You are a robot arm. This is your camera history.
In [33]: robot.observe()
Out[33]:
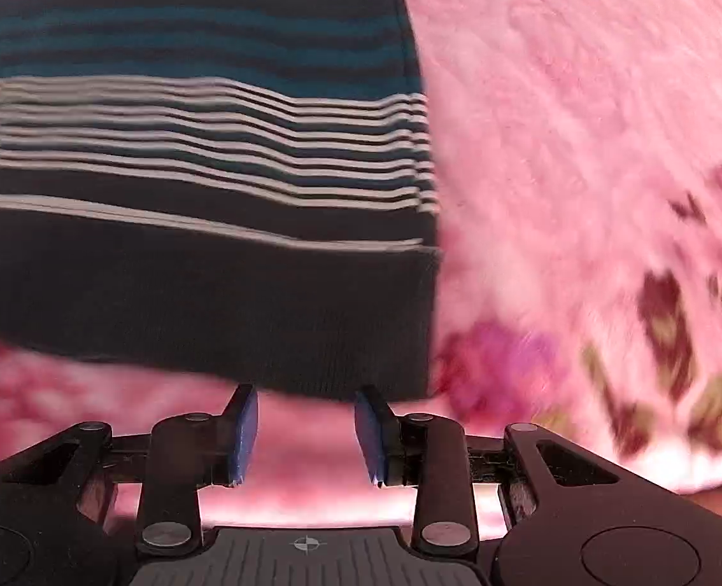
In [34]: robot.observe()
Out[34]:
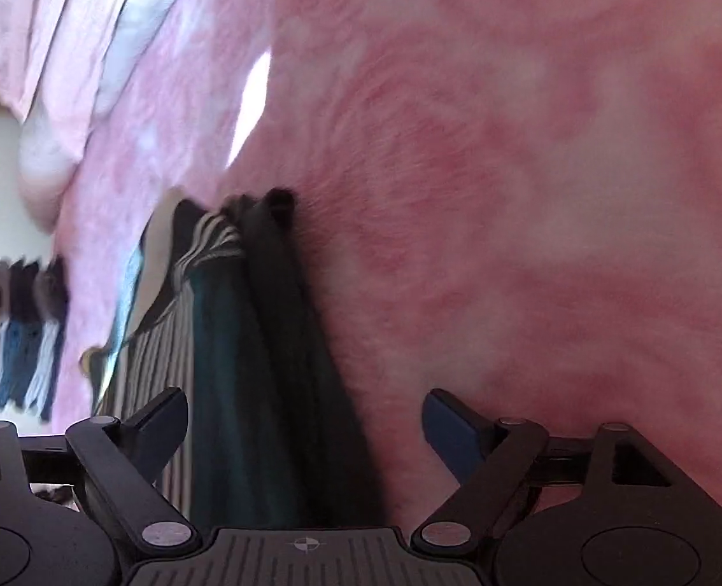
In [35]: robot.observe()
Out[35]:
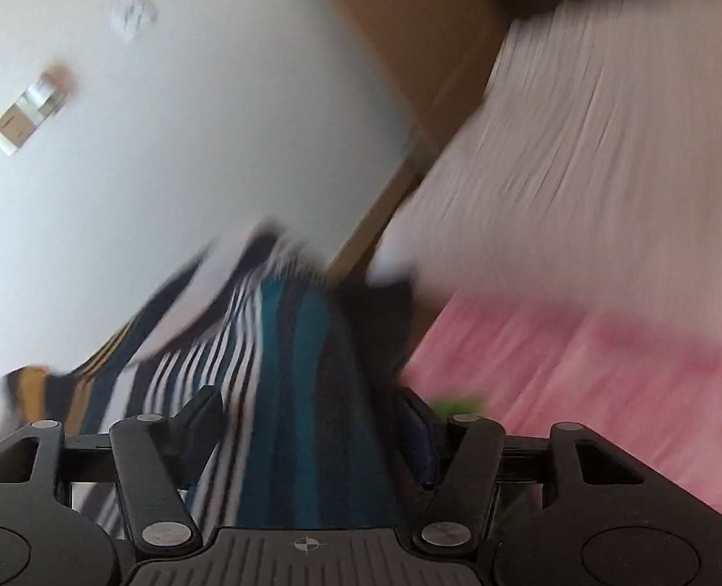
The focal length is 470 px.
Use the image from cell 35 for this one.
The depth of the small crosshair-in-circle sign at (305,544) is 56 millimetres.
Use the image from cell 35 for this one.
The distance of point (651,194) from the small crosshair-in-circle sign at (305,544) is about 451 millimetres.
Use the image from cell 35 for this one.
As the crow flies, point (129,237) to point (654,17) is 1283 millimetres.
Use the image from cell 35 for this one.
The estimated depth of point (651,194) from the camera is 383 millimetres.
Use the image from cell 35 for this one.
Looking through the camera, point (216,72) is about 1241 millimetres away.
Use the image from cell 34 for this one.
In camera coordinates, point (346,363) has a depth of 191 millimetres.
